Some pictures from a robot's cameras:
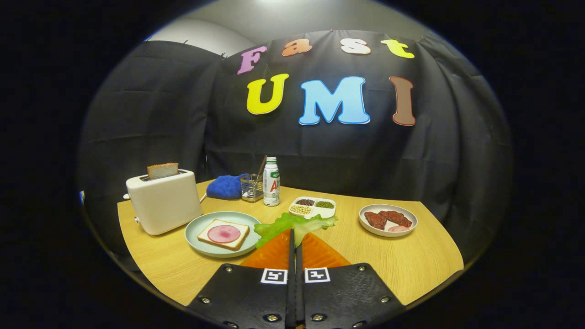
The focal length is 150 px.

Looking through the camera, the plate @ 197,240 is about 27 cm away.
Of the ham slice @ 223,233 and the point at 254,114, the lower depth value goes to the ham slice @ 223,233.
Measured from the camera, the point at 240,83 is 85 cm away.
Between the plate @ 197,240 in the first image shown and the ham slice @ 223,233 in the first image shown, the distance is 8 cm.
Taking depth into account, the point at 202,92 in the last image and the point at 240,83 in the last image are 40 cm apart.
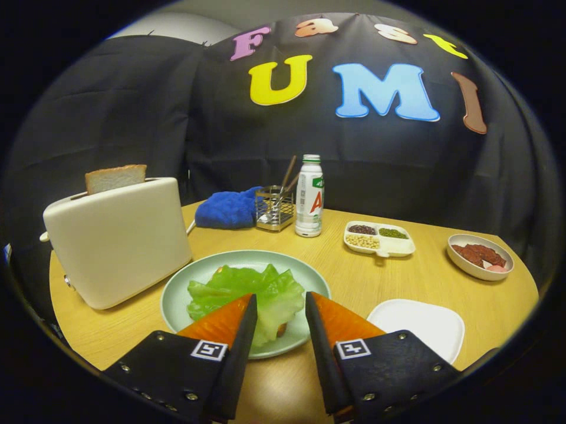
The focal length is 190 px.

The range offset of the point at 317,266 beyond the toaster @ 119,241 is 15 cm.
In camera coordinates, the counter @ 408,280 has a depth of 25 cm.
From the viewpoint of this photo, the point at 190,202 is 106 cm away.
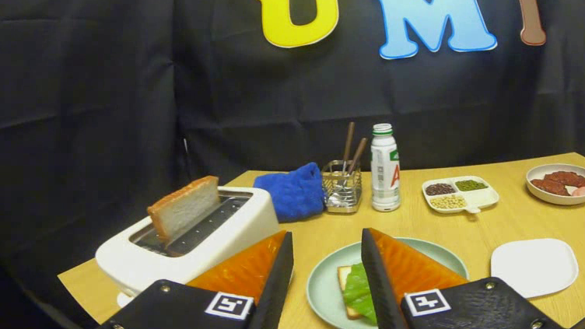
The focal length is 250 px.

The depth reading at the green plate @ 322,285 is 32 cm.
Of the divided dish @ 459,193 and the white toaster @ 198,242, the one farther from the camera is the divided dish.
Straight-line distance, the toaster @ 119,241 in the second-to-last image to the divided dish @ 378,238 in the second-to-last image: 48 cm.
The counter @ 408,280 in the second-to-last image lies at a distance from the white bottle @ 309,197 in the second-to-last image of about 28 cm.
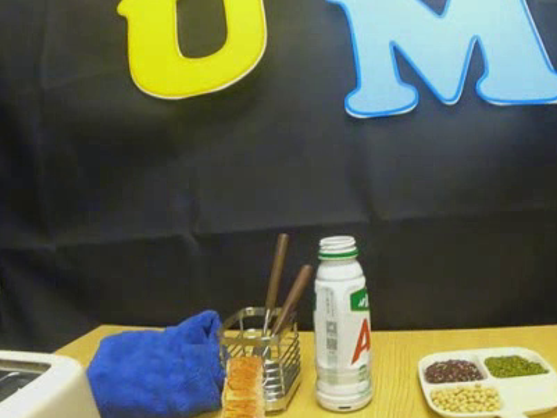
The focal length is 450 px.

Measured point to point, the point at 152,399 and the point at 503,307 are 54 cm apart.
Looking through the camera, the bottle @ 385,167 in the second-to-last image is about 48 cm away.
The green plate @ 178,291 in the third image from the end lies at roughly 21 cm from the camera.
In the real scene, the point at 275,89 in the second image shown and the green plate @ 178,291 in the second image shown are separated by 83 cm, point to point.
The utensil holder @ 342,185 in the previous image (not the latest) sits 54 cm from the camera.
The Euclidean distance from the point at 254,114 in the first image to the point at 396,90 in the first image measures 81 cm.
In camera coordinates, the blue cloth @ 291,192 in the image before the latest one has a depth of 55 cm.
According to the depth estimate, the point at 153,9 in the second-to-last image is 78 cm from the camera.
